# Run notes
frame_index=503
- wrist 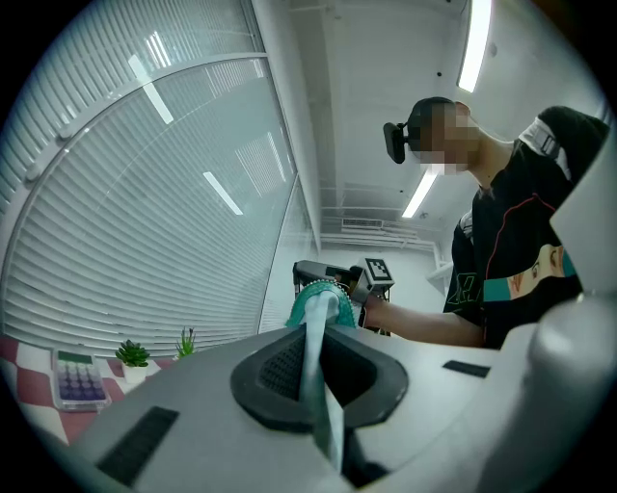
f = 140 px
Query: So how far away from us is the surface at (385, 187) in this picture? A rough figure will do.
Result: about 253 centimetres
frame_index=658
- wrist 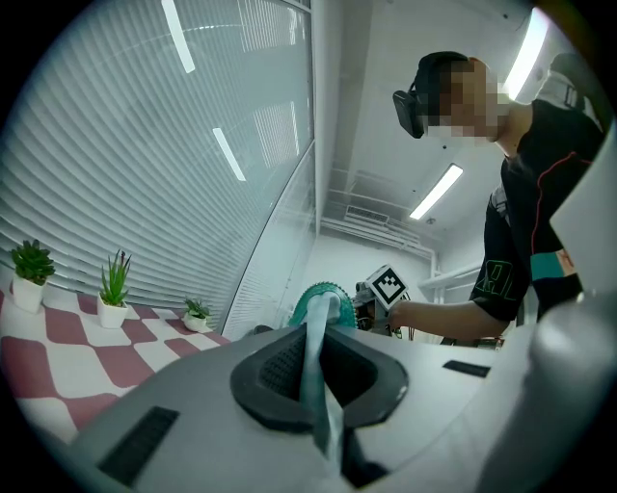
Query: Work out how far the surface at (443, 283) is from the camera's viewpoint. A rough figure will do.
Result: about 231 centimetres
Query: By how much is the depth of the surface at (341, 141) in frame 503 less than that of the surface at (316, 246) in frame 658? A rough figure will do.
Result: 129 centimetres
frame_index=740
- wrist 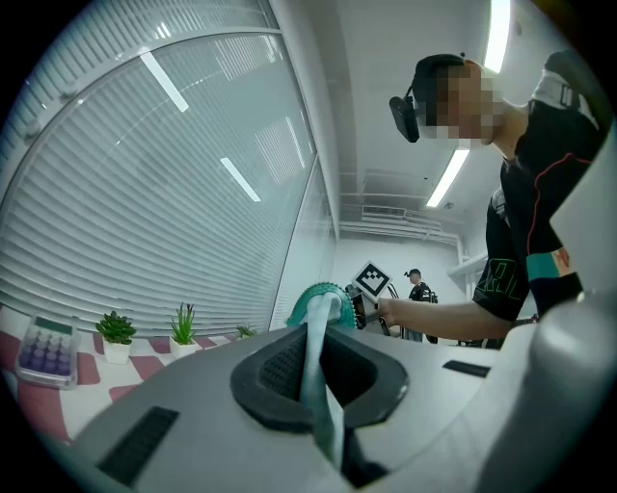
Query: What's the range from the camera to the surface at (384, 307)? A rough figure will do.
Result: about 26 centimetres
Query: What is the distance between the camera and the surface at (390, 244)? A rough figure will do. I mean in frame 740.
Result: about 306 centimetres
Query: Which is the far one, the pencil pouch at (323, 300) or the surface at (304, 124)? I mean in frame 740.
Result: the surface at (304, 124)
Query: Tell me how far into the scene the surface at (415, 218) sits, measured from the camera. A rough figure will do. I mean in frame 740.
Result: about 269 centimetres
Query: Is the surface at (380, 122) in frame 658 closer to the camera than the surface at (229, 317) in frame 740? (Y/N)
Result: N
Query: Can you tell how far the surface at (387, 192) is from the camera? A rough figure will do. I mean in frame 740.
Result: about 272 centimetres
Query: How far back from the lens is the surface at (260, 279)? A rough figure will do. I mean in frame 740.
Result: about 72 centimetres
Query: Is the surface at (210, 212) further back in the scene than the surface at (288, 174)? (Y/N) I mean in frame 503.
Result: N
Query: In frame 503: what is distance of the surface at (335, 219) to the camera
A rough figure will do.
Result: about 355 centimetres
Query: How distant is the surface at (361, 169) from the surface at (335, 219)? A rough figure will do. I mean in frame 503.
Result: about 143 centimetres
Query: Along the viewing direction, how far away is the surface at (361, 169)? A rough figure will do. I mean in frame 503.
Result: about 230 centimetres
